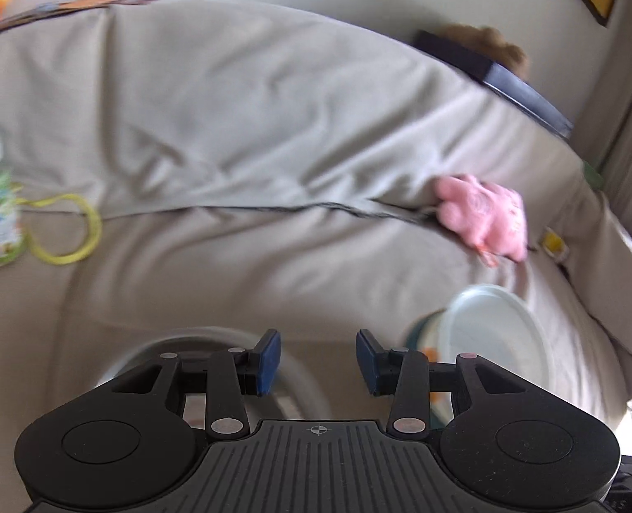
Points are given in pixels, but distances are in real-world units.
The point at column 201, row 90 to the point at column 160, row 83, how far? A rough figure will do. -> 2in
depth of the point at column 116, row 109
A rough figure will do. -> 12in
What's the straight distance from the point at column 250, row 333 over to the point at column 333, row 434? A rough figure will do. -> 10in
